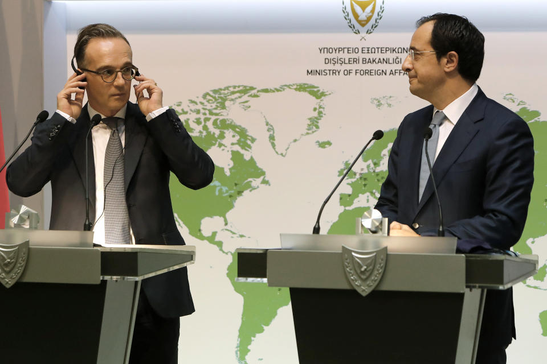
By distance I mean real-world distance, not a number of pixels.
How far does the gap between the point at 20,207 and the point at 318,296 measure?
1.02m

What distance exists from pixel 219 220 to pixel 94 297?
5075mm

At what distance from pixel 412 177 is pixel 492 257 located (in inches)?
72.0

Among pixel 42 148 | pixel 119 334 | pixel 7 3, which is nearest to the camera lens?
pixel 119 334

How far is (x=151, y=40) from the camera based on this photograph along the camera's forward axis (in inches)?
353

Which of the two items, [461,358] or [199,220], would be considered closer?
[461,358]

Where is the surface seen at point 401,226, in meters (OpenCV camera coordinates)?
(0.40, 0.14, 4.25)

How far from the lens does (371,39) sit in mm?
8625

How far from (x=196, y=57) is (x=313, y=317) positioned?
17.9 ft

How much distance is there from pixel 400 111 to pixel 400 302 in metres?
5.19

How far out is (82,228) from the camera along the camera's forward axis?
16.4 ft

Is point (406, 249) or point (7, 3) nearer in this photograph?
point (406, 249)

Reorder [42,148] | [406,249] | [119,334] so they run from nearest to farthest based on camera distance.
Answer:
[406,249], [119,334], [42,148]

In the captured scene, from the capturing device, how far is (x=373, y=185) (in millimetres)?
8719

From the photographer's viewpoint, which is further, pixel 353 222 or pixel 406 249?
pixel 353 222

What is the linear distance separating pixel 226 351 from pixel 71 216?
12.7 ft

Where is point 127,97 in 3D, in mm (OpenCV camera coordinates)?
(-570, -331, 5375)

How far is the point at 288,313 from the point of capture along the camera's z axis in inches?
342

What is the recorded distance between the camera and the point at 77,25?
9.10 metres

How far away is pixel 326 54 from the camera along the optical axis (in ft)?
28.5

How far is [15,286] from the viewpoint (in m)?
3.85

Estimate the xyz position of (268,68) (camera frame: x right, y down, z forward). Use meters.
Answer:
(-0.03, -0.73, 8.84)

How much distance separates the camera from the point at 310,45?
8711mm
